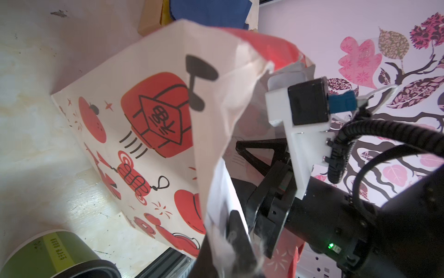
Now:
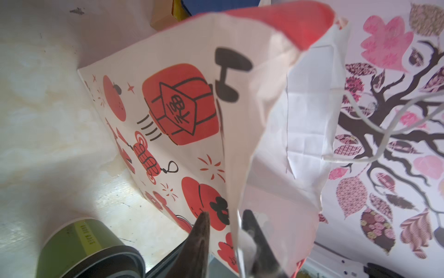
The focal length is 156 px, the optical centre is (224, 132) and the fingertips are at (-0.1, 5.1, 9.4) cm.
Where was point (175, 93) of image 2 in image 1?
[157, 104]
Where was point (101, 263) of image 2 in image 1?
out of view
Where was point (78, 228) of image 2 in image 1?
[48, 242]
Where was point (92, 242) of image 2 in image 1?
[63, 258]
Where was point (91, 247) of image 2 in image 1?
[61, 263]
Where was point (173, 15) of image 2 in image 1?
[161, 25]
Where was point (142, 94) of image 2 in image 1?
[121, 110]
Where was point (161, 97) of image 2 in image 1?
[142, 111]
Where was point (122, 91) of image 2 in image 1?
[100, 111]
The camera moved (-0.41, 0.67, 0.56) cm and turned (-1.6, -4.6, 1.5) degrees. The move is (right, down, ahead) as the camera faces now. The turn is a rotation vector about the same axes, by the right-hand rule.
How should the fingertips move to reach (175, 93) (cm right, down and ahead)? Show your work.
Match in image 1: (157, 104)
Lens distortion: small, but non-square pixels can throw off triangulation
Estimated depth ≈ 9.5 cm
Right of the camera ≈ -3.0 cm
Down from the camera ≈ -2.2 cm
From the fingertips = (right, down, depth) - fingertips = (-3.0, -2.2, 9.5) - (-0.1, 5.1, 9.4) = (-2.9, -7.3, 0.1) cm
If I closed now, would that point be between the fingertips? no
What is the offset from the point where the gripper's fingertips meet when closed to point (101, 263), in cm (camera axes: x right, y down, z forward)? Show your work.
Match in image 1: out of view, so can't triangulate
Estimated depth ≈ 14.3 cm
Right of the camera ≈ -11.4 cm
Down from the camera ≈ 11.3 cm
From the fingertips = (right, down, depth) - fingertips = (-11.4, 11.3, 14.3) - (-0.1, 5.1, 9.4) = (-11.3, 6.2, 4.9) cm
If I closed now, would that point be between the fingertips? no
